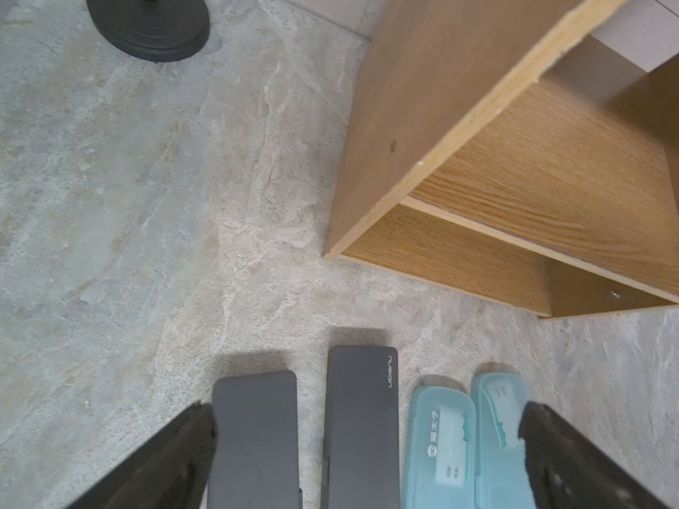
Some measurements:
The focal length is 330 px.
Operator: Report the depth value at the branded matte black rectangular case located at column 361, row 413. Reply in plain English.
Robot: Its depth is about 30.3 centimetres.
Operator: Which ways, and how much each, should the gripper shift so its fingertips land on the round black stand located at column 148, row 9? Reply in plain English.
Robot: 23.0 centimetres left, 12.2 centimetres up and 34.0 centimetres forward in the gripper frame.
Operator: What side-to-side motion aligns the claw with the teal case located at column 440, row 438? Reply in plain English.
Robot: Estimate: 7.0 centimetres right.
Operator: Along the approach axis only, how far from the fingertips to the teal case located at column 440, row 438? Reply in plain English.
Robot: 14.4 centimetres forward.
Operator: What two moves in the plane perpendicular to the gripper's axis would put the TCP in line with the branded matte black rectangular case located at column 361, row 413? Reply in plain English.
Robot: In the end effector's frame, pointing the fingers straight at the branded matte black rectangular case located at column 361, row 413 calls for a shift of 0.8 centimetres left and 19.2 centimetres down.
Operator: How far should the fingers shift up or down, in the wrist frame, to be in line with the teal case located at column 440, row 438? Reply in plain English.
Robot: You need 23.8 centimetres down.
